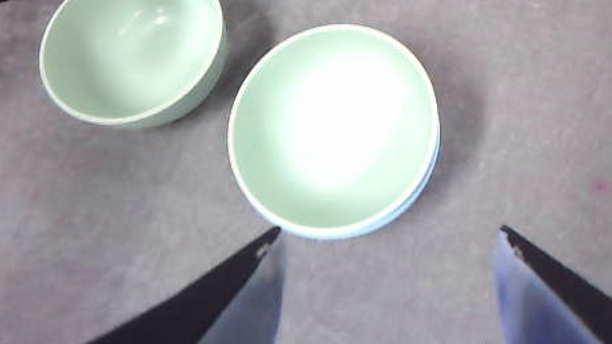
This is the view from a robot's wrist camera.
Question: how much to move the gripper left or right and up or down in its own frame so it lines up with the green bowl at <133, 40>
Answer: left: 20.6 centimetres, then down: 4.1 centimetres

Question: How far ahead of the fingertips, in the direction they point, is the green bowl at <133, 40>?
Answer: ~36.6 centimetres

